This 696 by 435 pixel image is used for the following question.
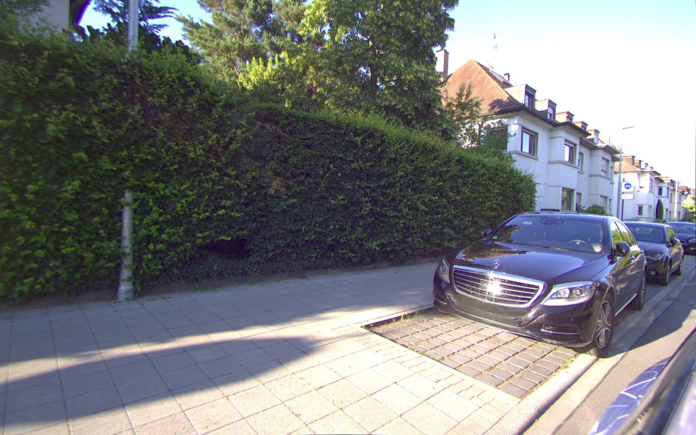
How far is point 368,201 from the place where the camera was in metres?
7.28

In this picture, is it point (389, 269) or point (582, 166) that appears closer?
point (389, 269)

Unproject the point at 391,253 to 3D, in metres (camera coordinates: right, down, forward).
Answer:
(1.10, 0.89, 8.26)

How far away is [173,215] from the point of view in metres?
5.06

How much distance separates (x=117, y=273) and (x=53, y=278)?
657 millimetres

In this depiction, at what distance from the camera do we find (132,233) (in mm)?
4633

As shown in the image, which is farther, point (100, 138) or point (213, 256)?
point (213, 256)

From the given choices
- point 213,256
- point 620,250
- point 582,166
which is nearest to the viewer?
point 620,250

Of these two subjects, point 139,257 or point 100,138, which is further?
point 139,257

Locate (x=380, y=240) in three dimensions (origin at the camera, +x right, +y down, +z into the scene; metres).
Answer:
(0.76, 0.55, 7.43)

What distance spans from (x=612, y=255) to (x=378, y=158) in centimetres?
422

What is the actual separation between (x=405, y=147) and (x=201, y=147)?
424 cm

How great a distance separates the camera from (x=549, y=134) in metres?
22.7

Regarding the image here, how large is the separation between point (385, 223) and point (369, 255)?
2.50 ft

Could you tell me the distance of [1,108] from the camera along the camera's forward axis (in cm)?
374

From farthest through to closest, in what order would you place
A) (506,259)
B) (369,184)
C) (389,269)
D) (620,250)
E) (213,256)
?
(389,269) → (369,184) → (213,256) → (620,250) → (506,259)

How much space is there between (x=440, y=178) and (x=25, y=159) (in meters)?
7.79

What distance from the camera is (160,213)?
4938mm

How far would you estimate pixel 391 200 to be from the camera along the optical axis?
7.82 metres

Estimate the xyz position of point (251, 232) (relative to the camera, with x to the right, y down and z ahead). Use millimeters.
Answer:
(-1511, 304, 5900)

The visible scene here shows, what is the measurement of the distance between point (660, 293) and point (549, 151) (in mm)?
17812

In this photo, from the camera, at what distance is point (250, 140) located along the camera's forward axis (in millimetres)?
5820

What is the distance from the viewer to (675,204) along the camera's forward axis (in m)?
62.4
